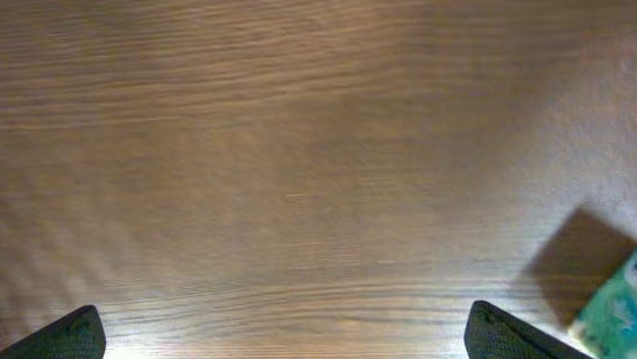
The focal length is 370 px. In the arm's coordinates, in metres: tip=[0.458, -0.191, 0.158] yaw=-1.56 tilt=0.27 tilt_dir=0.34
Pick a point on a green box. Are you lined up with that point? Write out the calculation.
Green box: pixel (619, 316)
Spot straight below the gripper: (308, 194)
Gap right in the picture ≈ 0.194 m
Gap up in the picture ≈ -0.066 m
Picture right, in the arm's axes = (cos(yaw), sin(yaw)) = (cos(-1.56), sin(-1.56)) = (0.011, -1.000)
Picture up, in the arm's axes = (-sin(yaw), cos(yaw)) = (1.000, 0.011)
Move = gap right * picture right + gap up * picture up = 0.194 * (0.011, -1.000) + (-0.066) * (1.000, 0.011) = (-0.064, -0.195) m
New position = tip + move = (0.458, -0.191) + (-0.064, -0.195) = (0.394, -0.386) m
Distance to move = sqrt((-0.064)^2 + (-0.195)^2) = 0.205 m
Lined up (within 0.02 m)? 0.205 >= 0.02, so no
